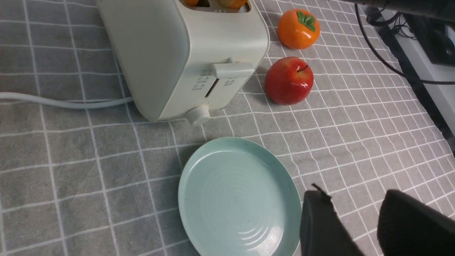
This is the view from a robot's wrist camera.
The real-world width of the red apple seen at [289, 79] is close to 80 mm.
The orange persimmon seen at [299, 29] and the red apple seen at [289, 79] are 153 mm apart.
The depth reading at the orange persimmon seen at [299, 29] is 612 mm.
